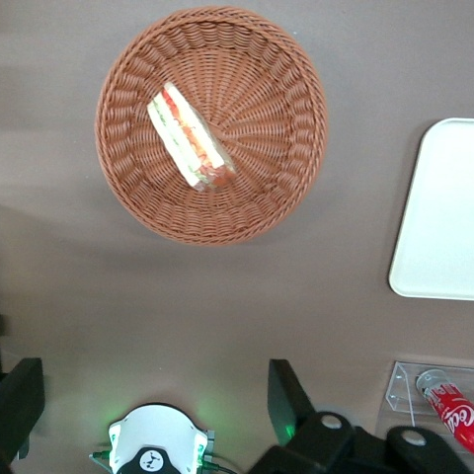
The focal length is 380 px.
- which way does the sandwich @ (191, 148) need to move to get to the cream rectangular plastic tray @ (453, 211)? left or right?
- right
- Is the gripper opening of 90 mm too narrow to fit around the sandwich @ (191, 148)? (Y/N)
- N
